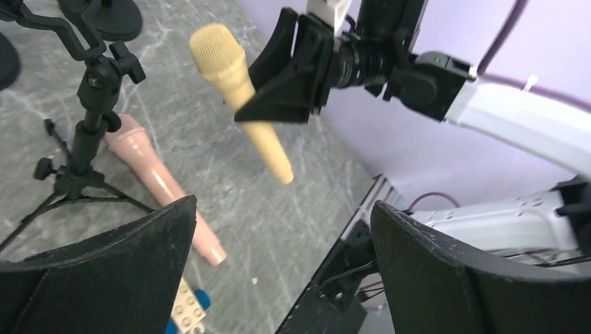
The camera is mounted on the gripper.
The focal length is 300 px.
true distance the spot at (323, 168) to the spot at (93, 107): 0.499 m.
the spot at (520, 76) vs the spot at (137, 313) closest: The spot at (137, 313).
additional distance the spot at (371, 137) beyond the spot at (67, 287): 0.695 m.
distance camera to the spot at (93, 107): 0.203 m.
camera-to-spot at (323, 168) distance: 0.658 m.
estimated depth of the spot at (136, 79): 0.209 m.
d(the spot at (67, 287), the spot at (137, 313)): 0.036 m.
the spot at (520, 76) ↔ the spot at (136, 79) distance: 0.631 m.
